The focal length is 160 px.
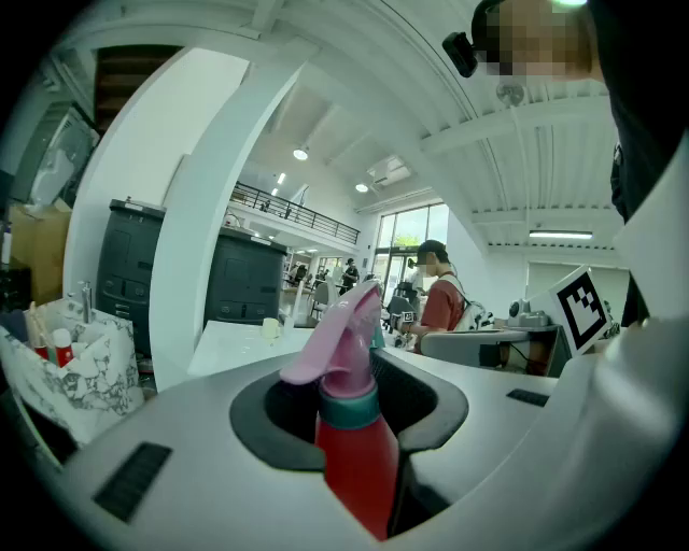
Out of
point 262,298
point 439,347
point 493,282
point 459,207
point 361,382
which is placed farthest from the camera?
point 493,282

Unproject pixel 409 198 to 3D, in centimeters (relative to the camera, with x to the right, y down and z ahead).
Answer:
(242.3, -286.0, 560.8)

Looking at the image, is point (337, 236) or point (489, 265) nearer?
point (489, 265)

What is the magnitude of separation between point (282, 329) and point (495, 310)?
5072 mm

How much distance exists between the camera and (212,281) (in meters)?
0.792

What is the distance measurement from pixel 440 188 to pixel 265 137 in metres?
5.699

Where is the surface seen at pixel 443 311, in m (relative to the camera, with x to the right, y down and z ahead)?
(0.587, 0.228, 0.884)

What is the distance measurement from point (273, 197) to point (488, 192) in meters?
6.367

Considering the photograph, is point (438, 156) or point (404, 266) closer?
point (438, 156)

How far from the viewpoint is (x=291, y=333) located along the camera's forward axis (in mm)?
938

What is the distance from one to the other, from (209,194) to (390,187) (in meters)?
6.645

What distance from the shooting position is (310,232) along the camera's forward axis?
6079 millimetres

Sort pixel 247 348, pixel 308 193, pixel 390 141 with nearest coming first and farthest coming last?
pixel 247 348, pixel 390 141, pixel 308 193

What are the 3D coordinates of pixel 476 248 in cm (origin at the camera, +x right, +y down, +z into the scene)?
(371.0, -73.6, 386.6)

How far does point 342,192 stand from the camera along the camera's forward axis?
6618mm

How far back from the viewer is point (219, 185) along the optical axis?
0.541 metres

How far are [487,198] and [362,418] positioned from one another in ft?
10.661

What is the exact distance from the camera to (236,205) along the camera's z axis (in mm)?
4489

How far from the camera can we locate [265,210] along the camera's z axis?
5.328 m

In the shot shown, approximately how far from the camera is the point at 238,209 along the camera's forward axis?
4551 millimetres

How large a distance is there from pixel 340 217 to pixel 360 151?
2.843m

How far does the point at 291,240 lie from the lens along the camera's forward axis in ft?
20.003

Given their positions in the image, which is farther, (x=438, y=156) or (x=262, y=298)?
(x=438, y=156)
